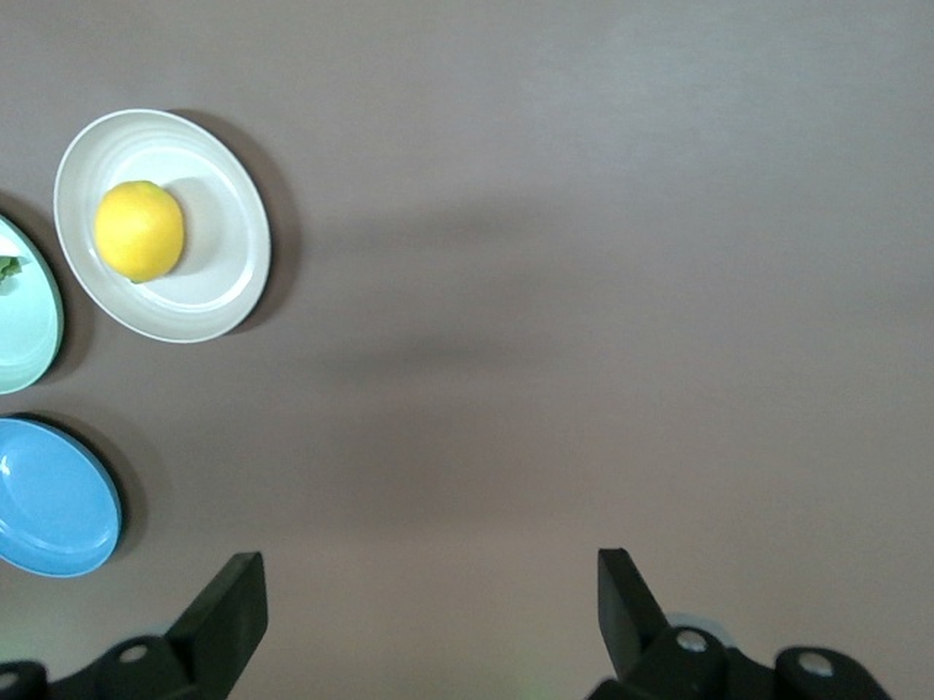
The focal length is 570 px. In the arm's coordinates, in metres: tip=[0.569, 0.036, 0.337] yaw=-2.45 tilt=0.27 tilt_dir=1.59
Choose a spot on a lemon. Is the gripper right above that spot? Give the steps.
Lemon: pixel (137, 222)
Where the gripper would land: (519, 298)
Offset right in the picture ≈ -0.296 m
Offset up in the picture ≈ 0.069 m
Picture right, in the arm's axes = (cos(yaw), sin(yaw)) = (cos(-2.45), sin(-2.45)) = (-0.770, -0.638)
Picture up, in the arm's axes = (-sin(yaw), cos(yaw)) = (0.638, -0.770)
Move = offset right × picture right + offset up × picture up = -0.296 × (-0.770, -0.638) + 0.069 × (0.638, -0.770) = (0.272, 0.136) m
Goal = tip + move = (0.569, 0.036) + (0.272, 0.136) = (0.841, 0.172) m
Distance to move = √(0.272² + 0.136²) = 0.304 m
Lined up (within 0.02 m)? 0.304 ≥ 0.02, so no
